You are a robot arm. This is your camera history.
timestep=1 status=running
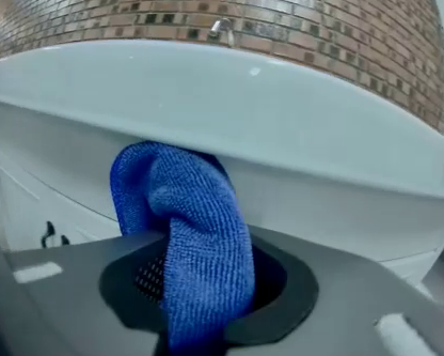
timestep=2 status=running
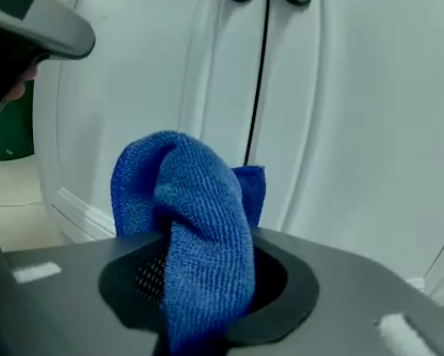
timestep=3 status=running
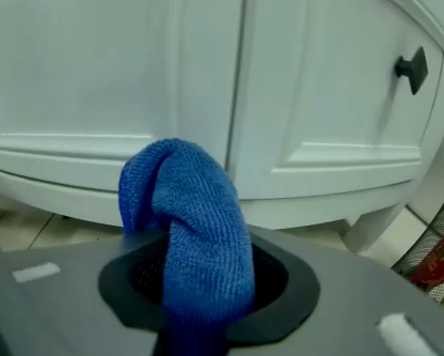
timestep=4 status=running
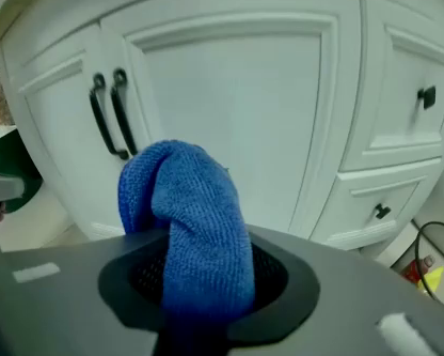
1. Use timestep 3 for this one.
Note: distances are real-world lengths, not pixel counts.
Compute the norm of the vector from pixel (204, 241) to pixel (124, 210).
5.0 centimetres
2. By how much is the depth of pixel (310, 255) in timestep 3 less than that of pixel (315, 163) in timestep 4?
13.5 centimetres
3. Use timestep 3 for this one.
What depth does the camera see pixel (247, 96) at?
9.1 centimetres
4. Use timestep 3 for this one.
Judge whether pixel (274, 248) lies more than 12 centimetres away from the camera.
no
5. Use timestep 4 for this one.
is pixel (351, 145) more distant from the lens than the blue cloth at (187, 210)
yes
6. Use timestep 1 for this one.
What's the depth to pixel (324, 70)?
46.2 centimetres
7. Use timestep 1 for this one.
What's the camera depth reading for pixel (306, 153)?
6.9 centimetres
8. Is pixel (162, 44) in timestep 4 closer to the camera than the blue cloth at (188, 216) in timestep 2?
no
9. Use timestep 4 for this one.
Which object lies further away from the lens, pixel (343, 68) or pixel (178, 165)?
pixel (343, 68)
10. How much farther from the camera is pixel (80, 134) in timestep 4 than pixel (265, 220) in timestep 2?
9.1 centimetres
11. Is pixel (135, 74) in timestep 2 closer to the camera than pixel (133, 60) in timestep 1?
no
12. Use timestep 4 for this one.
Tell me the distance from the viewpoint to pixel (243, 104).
16.4 centimetres
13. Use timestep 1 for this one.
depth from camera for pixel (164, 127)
6.9 centimetres
